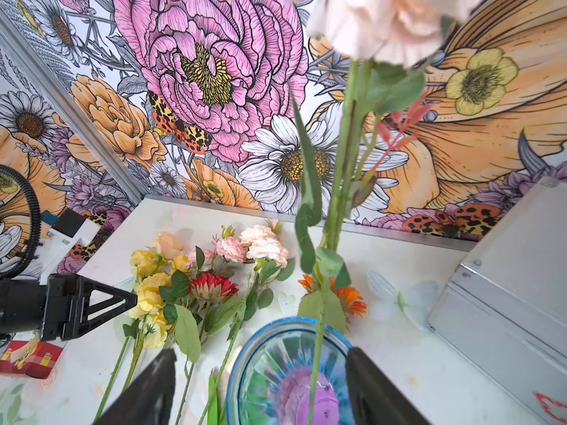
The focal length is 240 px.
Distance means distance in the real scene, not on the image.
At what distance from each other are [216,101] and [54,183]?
509 mm

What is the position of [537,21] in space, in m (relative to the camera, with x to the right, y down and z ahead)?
(0.235, -0.167, 0.256)

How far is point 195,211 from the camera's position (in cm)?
64.1

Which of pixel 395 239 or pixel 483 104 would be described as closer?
pixel 483 104

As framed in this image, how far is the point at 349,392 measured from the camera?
89 mm

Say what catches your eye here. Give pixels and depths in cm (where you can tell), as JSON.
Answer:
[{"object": "pink flowers", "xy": [338, 184]}, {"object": "small red box", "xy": [28, 359], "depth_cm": 39.8}, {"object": "vase", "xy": [290, 375]}, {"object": "metal box", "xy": [534, 276], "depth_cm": 23.5}]

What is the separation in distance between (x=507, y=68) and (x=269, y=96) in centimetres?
28.3

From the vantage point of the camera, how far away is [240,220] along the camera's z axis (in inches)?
22.96

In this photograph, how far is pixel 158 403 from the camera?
0.071 m

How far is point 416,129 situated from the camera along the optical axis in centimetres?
35.5

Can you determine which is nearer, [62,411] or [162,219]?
[62,411]

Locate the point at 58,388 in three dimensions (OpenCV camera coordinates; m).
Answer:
(-0.426, 0.310, 0.396)

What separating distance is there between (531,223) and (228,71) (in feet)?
1.382

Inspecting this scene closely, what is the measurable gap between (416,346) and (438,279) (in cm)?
11.3

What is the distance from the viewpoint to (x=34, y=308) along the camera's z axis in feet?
0.790

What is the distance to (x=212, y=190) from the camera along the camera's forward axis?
2.069 ft

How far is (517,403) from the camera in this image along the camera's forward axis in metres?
0.297

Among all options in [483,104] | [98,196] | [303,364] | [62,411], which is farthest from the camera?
[98,196]
